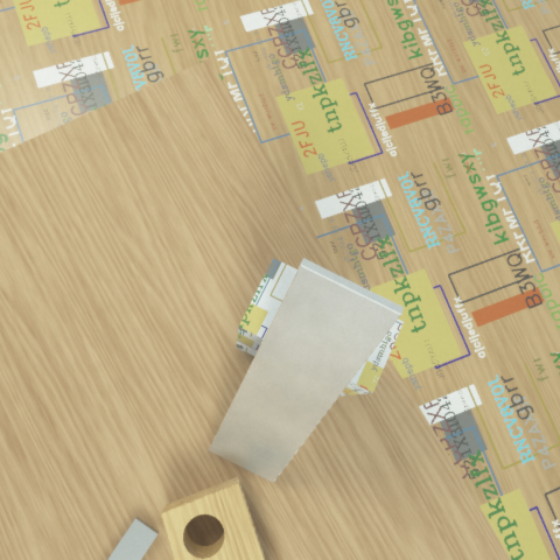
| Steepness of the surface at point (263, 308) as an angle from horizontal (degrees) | 0 |
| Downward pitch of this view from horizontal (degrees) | 76 |
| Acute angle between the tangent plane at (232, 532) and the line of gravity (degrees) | 90 |
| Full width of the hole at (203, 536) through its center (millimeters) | 23 |
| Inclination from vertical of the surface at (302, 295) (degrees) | 32 |
